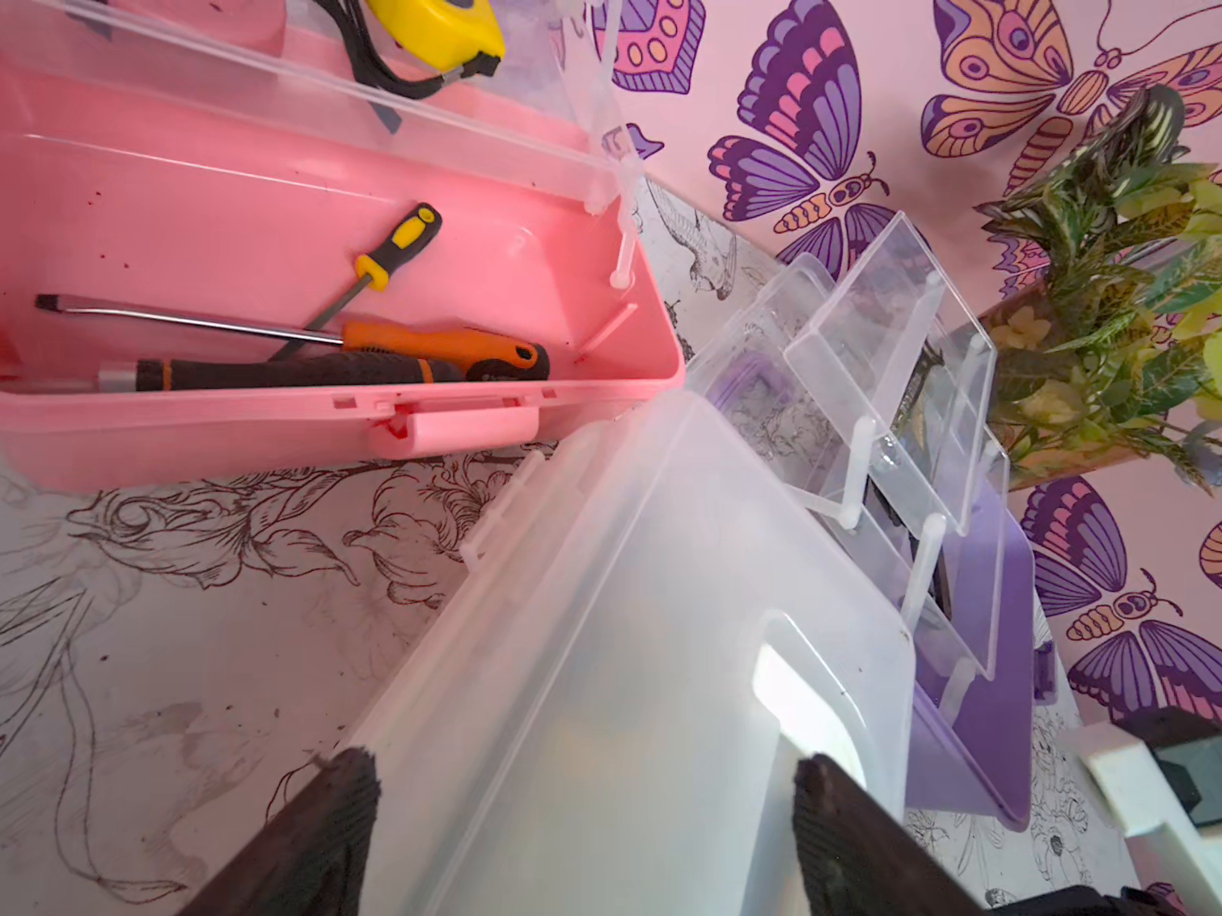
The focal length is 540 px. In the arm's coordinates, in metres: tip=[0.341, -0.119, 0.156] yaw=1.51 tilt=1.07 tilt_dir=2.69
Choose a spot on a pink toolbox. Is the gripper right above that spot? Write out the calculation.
Pink toolbox: pixel (116, 156)
Going straight down, the gripper lands at: (366, 780)
Error right in the picture ≈ -0.140 m
Error up in the picture ≈ 0.217 m
Picture right, in the arm's axes = (cos(yaw), sin(yaw)) = (cos(1.51), sin(1.51)) = (0.061, 0.998)
Picture up, in the arm's axes = (-sin(yaw), cos(yaw)) = (-0.998, 0.061)
Move = error right * picture right + error up * picture up = -0.140 * (0.061, 0.998) + 0.217 * (-0.998, 0.061) = (-0.225, -0.126) m
Goal = tip + move = (0.341, -0.119) + (-0.225, -0.126) = (0.116, -0.245) m
Length of the move = sqrt((-0.225)^2 + (-0.126)^2) = 0.258 m
Lined up (within 0.02 m)? 0.258 >= 0.02, so no
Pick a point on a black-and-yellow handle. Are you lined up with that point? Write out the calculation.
Black-and-yellow handle: pixel (418, 227)
Going straight down, the gripper lands at: (366, 780)
Error right in the picture ≈ -0.022 m (as if seen from straight overhead; perspective puts the point's pixel right of the landing spot)
Error up in the picture ≈ 0.237 m
Picture right, in the arm's axes = (cos(yaw), sin(yaw)) = (cos(1.51), sin(1.51)) = (0.061, 0.998)
Picture up, in the arm's axes = (-sin(yaw), cos(yaw)) = (-0.998, 0.061)
Move = error right * picture right + error up * picture up = -0.022 * (0.061, 0.998) + 0.237 * (-0.998, 0.061) = (-0.238, -0.007) m
Goal = tip + move = (0.341, -0.119) + (-0.238, -0.007) = (0.103, -0.126) m
Length of the move = sqrt((-0.238)^2 + (-0.007)^2) = 0.238 m
Lined up (within 0.02 m)? 0.238 >= 0.02, so no
